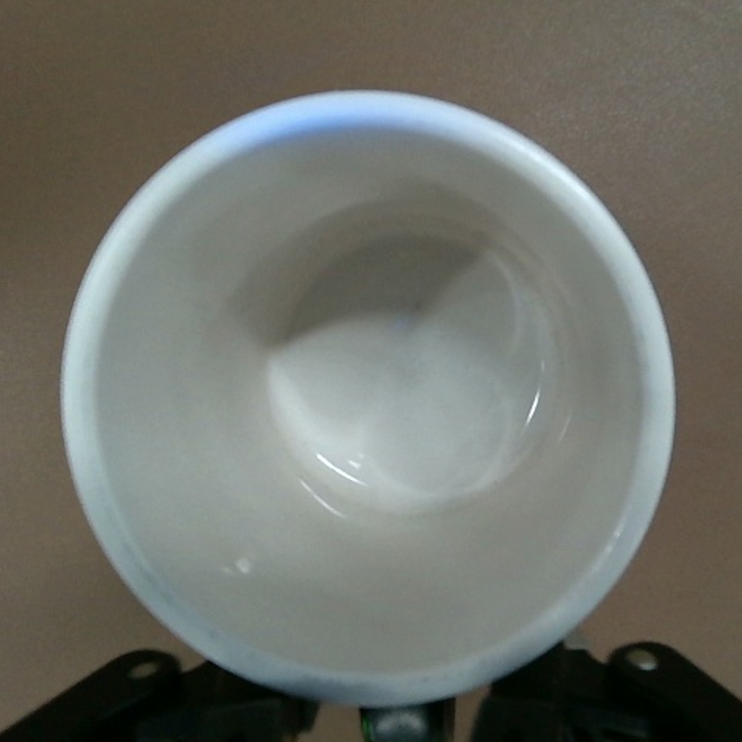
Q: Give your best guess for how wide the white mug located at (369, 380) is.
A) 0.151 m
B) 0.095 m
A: B
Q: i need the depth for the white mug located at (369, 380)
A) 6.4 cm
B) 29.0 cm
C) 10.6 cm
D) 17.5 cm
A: D
